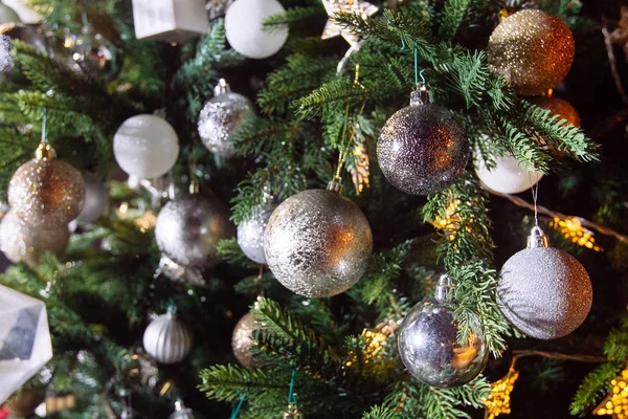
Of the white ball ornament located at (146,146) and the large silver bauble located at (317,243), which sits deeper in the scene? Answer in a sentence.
Between the white ball ornament located at (146,146) and the large silver bauble located at (317,243), the more distant from the lens is the white ball ornament.

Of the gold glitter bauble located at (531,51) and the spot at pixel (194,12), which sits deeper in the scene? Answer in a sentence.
Between the gold glitter bauble located at (531,51) and the spot at pixel (194,12), the more distant from the lens is the spot at pixel (194,12).

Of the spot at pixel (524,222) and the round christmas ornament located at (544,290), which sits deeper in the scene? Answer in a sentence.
Between the spot at pixel (524,222) and the round christmas ornament located at (544,290), the more distant from the lens is the spot at pixel (524,222).

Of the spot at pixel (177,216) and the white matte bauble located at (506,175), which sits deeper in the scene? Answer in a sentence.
Between the spot at pixel (177,216) and the white matte bauble located at (506,175), the more distant from the lens is the spot at pixel (177,216).

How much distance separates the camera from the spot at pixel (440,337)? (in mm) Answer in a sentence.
From the viewpoint of this photo, the spot at pixel (440,337) is 652 millimetres away.

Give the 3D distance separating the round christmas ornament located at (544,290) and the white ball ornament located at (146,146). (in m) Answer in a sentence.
The straight-line distance between the round christmas ornament located at (544,290) and the white ball ornament located at (146,146) is 0.411 metres.

